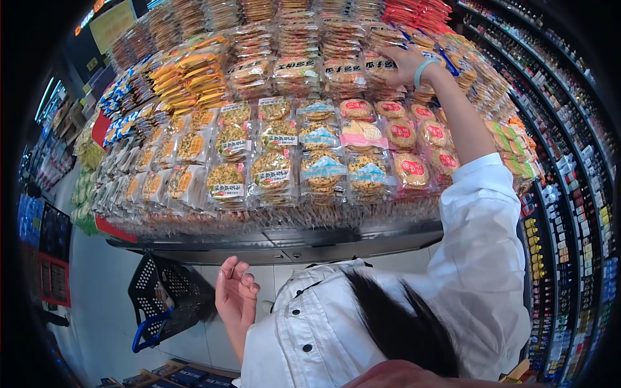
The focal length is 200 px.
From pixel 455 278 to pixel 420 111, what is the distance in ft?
1.362

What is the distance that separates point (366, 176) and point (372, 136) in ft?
0.295

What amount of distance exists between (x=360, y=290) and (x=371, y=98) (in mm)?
414

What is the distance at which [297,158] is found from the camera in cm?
36.2

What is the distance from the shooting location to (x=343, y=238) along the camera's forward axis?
799mm

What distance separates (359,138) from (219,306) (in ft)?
1.318

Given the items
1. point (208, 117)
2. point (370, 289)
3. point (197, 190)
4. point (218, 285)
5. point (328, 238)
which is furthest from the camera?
point (328, 238)

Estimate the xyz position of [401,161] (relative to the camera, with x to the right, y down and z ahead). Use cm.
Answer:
(14.6, -8.6, 34.6)

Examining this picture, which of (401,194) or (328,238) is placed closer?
(401,194)

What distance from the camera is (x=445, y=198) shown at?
28.4 centimetres

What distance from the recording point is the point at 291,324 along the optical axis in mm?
237

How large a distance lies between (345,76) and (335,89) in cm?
4.6

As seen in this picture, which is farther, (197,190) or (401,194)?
(401,194)

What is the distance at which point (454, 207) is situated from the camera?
0.853 ft

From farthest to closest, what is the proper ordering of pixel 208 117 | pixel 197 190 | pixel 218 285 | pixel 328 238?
pixel 328 238, pixel 208 117, pixel 197 190, pixel 218 285

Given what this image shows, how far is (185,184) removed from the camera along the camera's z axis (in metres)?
0.307

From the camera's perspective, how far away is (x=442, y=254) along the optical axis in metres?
0.229

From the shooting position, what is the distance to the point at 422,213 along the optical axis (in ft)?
1.709

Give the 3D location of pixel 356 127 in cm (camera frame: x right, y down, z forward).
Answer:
(6.8, -16.3, 38.0)

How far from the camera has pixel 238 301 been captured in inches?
12.35

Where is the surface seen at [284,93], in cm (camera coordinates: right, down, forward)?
(-8.8, -25.8, 39.4)

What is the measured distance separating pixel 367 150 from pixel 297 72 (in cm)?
21.8

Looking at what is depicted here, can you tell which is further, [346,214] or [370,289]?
[346,214]
